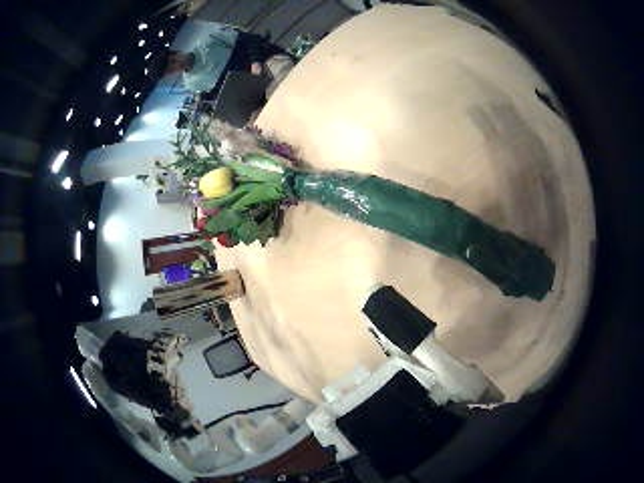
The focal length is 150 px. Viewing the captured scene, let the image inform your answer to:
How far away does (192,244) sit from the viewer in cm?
321.0

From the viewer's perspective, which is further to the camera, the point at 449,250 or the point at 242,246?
the point at 242,246

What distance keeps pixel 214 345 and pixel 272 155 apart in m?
2.118

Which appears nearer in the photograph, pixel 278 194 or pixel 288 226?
pixel 278 194

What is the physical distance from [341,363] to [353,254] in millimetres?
200

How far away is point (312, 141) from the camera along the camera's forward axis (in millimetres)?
197

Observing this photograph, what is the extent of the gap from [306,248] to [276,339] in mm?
305

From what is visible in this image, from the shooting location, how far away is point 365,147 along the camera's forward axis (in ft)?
0.492

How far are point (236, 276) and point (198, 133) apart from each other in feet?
1.355

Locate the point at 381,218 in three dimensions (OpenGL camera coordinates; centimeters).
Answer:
(4.7, 1.4, -10.6)

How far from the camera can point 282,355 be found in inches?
14.12

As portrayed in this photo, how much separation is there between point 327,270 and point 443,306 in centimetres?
14.9

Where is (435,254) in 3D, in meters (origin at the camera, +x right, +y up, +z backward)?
(0.110, -0.016, -0.119)

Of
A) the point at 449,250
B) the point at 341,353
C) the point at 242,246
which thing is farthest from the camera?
the point at 242,246

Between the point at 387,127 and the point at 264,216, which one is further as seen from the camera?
the point at 264,216

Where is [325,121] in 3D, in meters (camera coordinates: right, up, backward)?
(0.011, 0.160, -0.177)

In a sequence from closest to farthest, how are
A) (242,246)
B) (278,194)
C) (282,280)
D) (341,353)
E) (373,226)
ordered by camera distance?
(373,226) < (278,194) < (341,353) < (282,280) < (242,246)

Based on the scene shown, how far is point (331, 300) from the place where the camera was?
213 mm

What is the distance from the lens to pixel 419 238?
9.4 cm

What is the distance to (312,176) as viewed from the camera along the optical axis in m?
0.136

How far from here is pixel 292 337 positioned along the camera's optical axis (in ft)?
0.992

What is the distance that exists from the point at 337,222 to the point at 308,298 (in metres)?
0.140

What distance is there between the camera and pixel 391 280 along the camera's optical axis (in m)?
0.151
